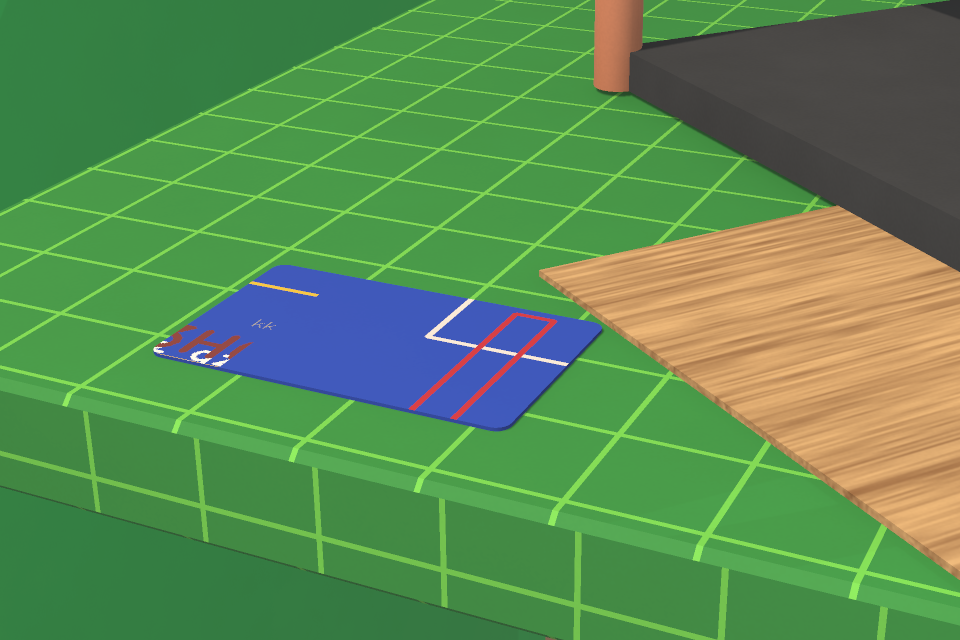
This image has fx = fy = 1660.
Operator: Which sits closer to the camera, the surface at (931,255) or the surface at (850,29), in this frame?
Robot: the surface at (931,255)
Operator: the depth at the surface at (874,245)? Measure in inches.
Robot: 16.1 inches
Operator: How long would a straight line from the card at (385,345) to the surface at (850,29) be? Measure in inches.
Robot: 9.9 inches
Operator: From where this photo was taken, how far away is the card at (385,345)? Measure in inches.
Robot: 14.3 inches
